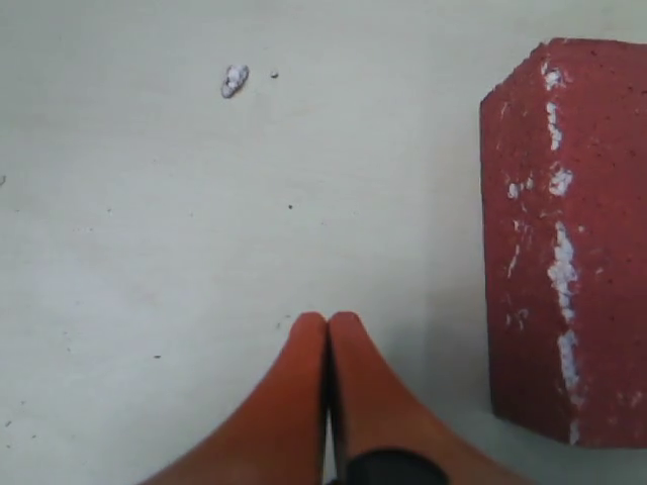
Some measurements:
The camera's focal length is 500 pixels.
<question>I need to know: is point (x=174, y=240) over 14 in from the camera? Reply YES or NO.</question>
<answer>NO</answer>
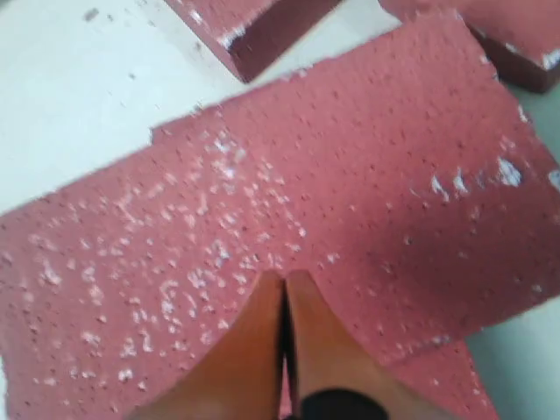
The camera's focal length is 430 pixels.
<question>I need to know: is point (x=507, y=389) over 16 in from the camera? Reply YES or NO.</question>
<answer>NO</answer>
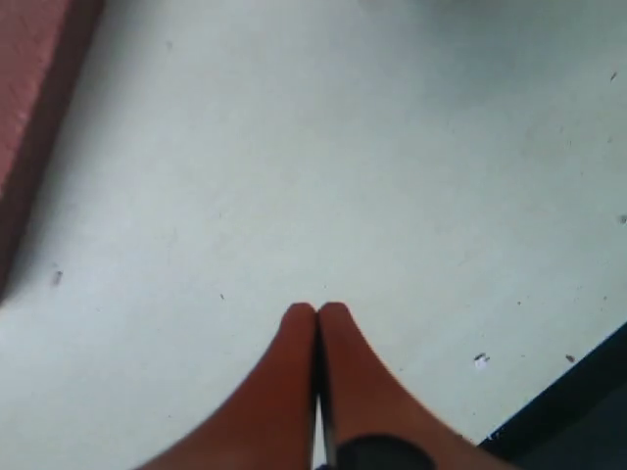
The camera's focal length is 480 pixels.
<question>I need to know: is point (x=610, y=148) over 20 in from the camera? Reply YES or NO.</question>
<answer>NO</answer>
